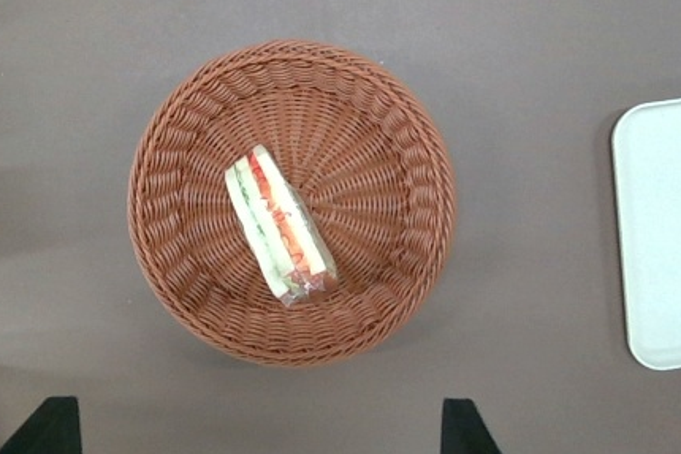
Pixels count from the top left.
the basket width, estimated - 29cm
